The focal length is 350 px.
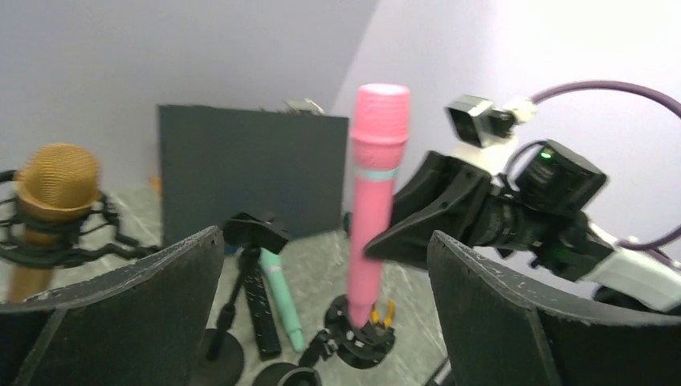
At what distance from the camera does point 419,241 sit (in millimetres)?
302

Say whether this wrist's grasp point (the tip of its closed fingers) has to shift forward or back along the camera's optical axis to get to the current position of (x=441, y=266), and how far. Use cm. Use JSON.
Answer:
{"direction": "back", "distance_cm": 2.0}

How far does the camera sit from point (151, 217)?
733mm

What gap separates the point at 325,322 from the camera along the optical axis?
490mm

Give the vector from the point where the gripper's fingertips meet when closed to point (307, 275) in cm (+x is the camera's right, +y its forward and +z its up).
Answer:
(-6.7, 63.7, -16.4)

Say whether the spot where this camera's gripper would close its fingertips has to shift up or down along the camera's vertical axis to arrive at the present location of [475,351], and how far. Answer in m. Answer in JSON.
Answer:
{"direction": "down", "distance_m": 0.027}

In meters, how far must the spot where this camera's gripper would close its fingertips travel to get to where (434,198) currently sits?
0.21

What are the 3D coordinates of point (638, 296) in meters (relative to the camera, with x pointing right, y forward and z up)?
(0.382, 0.439, -0.129)

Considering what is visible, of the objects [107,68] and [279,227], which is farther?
[107,68]

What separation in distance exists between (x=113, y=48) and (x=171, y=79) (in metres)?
0.12

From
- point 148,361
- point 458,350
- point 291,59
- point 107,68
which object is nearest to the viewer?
point 148,361

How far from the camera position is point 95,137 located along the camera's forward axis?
2.181 ft

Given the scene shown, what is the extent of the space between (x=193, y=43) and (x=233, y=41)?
0.09 meters

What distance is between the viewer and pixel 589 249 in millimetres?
360

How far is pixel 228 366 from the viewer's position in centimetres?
54.9

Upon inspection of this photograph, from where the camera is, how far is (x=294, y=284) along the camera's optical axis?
2.460 ft

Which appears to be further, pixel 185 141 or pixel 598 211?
pixel 598 211

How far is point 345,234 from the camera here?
3.136 feet

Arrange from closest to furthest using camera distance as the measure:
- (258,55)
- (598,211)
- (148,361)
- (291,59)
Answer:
1. (148,361)
2. (598,211)
3. (258,55)
4. (291,59)

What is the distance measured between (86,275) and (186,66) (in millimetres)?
431

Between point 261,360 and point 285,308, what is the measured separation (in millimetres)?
102

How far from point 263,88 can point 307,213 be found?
0.33 metres

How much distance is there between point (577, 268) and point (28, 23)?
2.592ft

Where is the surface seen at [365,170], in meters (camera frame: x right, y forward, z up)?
(0.020, 0.271, 0.020)

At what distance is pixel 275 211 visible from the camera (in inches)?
30.68

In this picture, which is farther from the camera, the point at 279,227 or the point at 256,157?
the point at 256,157

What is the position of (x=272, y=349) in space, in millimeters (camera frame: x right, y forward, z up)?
(-113, 585, -261)
